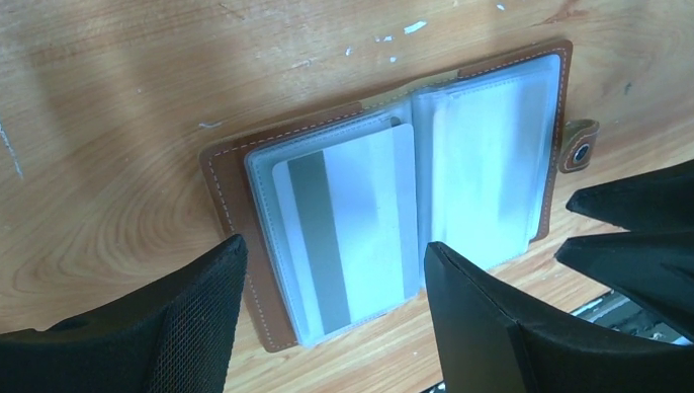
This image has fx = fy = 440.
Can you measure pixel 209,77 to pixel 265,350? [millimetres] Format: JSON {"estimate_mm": 123}
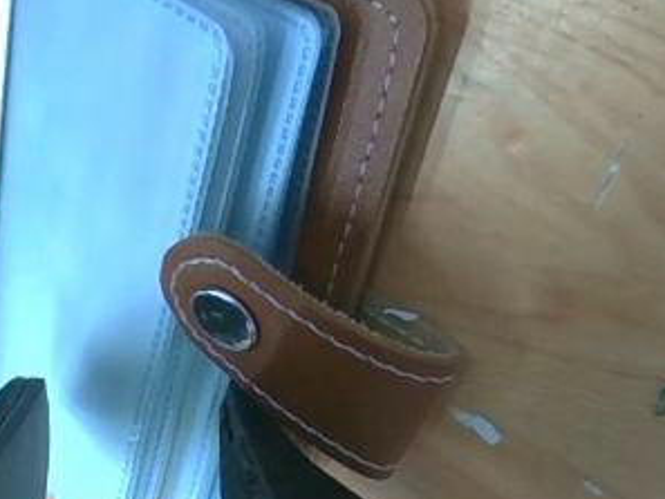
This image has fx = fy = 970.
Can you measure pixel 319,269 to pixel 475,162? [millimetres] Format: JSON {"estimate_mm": 27}
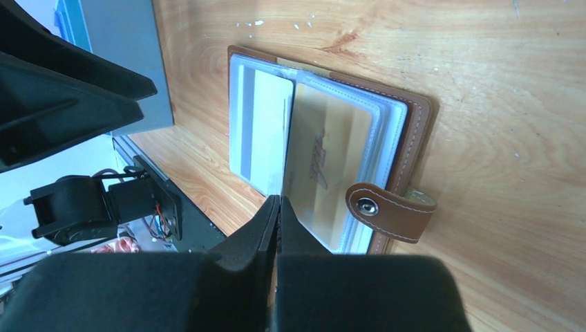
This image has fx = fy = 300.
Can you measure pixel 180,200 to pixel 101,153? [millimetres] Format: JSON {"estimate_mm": 421}
